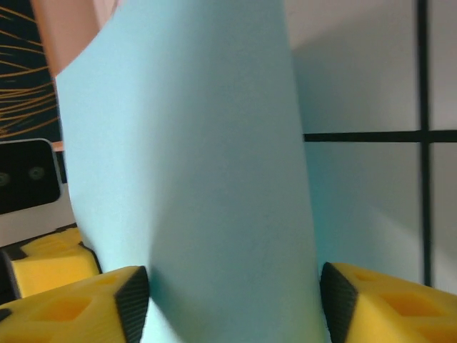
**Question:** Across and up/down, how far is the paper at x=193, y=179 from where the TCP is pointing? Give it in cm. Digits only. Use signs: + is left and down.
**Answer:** 1.2, -3.5

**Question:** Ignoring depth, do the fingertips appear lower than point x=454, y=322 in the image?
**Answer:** no

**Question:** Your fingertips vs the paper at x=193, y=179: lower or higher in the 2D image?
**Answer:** lower

